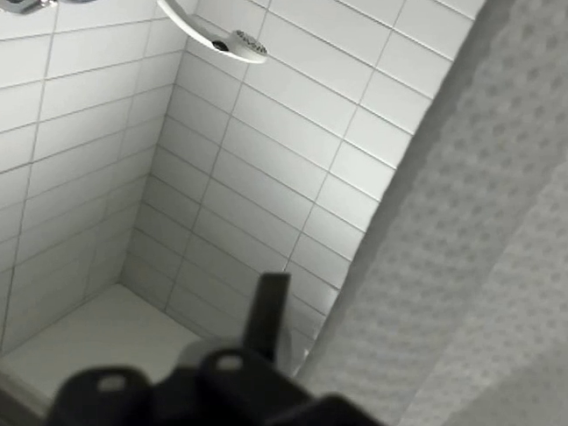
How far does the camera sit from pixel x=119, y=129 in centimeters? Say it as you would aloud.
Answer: One hundred twenty-six centimetres.
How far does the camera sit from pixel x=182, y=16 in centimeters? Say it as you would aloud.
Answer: One hundred five centimetres.
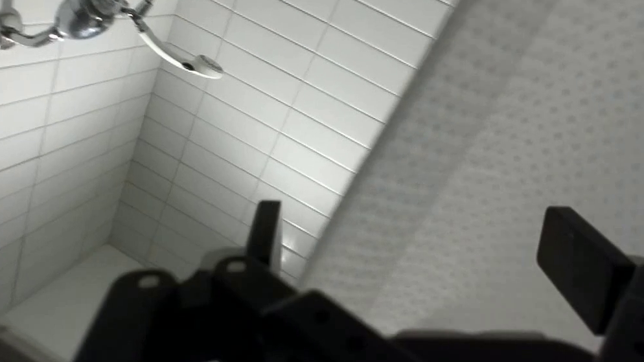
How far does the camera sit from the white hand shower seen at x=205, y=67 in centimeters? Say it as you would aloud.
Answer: One hundred four centimetres.
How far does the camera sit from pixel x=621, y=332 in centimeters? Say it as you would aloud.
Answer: Nine centimetres.
